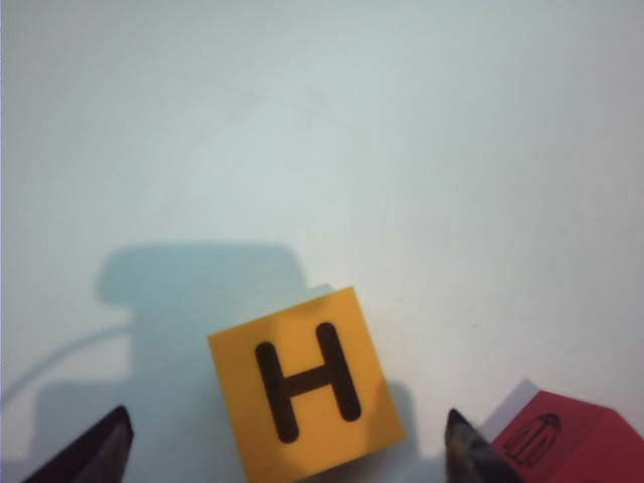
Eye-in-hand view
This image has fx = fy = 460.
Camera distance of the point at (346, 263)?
Depth: 7.9 inches.
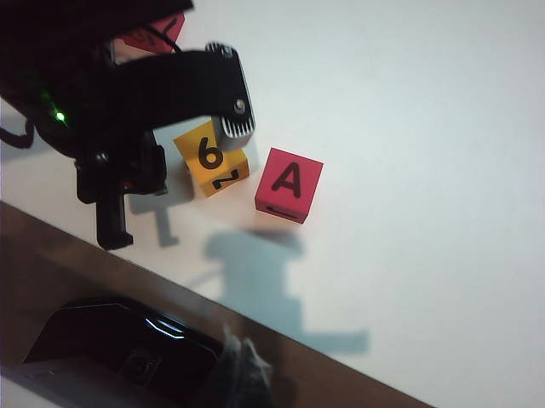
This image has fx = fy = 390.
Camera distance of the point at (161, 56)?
Depth: 9.1 inches.
